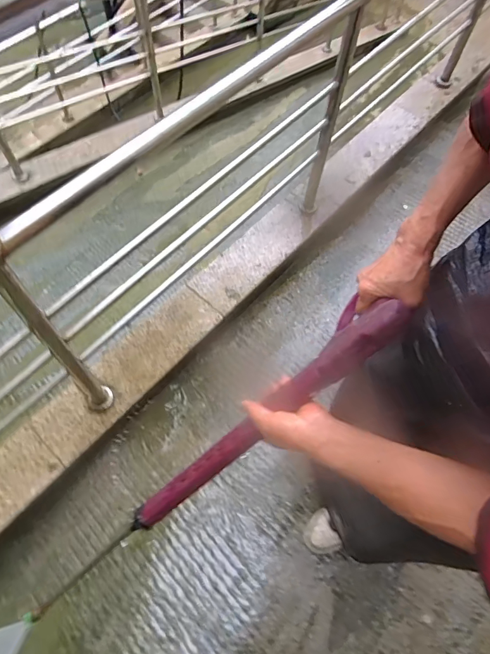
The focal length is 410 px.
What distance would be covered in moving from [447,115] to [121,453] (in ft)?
6.37

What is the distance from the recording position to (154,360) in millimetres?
1205

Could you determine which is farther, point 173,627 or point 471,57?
point 471,57

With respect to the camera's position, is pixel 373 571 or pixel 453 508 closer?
pixel 453 508

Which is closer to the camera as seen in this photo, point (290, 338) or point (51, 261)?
point (290, 338)

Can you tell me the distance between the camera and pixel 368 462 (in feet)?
1.43

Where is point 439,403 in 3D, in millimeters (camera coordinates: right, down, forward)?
(216, 84, 449)

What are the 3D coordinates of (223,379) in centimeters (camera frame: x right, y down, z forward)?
(-6.5, 16.3, 127.3)

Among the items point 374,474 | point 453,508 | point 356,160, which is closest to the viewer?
point 453,508

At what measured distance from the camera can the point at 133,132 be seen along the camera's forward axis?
225.3 cm

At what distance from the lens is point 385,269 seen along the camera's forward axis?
1.607ft

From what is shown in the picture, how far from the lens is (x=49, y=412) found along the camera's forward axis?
1152 mm

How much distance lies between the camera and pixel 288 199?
143.4 cm

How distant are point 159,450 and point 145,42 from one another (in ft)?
6.63

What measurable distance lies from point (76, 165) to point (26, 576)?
1.80 meters

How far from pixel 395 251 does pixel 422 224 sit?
4.4 cm

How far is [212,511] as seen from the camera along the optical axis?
114.3 cm

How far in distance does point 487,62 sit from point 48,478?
7.662ft

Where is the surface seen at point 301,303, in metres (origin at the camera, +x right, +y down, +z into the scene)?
(0.195, -0.082, 1.400)

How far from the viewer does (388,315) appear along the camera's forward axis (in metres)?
0.46

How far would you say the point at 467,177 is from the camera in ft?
1.39

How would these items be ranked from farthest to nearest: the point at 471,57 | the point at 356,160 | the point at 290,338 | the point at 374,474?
the point at 471,57 → the point at 356,160 → the point at 290,338 → the point at 374,474

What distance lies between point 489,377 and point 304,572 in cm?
91.3
